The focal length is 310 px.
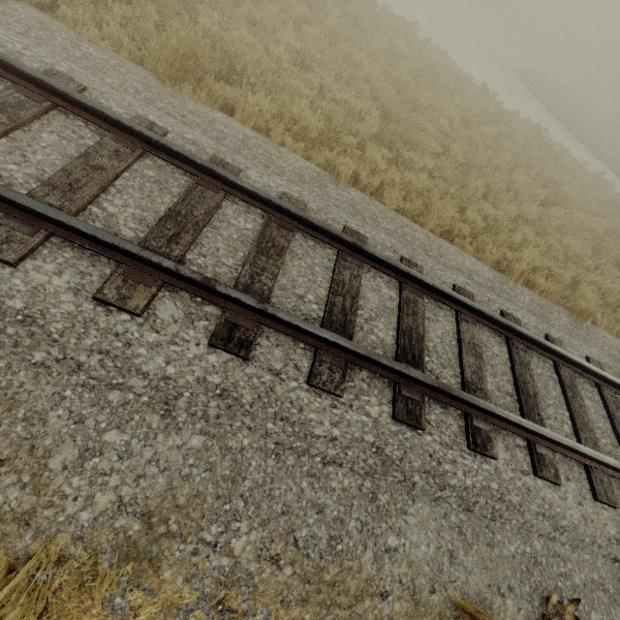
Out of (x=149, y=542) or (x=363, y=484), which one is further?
(x=363, y=484)

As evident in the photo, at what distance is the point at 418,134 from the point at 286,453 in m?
8.95

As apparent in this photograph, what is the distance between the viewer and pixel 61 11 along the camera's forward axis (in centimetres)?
464

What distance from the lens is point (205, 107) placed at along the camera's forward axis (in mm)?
4941

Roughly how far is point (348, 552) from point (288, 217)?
3.54 m

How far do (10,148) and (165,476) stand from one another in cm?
336

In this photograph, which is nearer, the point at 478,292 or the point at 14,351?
the point at 14,351

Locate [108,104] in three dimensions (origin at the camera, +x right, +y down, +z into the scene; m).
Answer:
(-2.46, -2.52, 3.80)

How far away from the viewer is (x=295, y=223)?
3.99 meters

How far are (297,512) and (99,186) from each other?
3.56 m

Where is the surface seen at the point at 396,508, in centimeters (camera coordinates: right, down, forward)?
(81, 186, 291)

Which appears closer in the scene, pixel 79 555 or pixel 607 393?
pixel 79 555

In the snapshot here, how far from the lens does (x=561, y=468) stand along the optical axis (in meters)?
3.86

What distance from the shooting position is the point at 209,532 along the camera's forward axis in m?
2.26

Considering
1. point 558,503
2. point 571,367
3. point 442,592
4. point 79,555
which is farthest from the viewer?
point 571,367

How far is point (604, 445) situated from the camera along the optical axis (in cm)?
447

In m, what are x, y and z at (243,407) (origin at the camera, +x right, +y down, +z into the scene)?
(-0.58, 0.85, 2.71)

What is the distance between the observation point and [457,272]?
5477mm

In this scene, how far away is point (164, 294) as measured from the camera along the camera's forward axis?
112 inches

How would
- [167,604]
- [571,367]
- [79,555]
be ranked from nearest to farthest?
[79,555] → [167,604] → [571,367]

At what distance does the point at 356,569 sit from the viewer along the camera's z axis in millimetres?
2535

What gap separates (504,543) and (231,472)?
293 cm
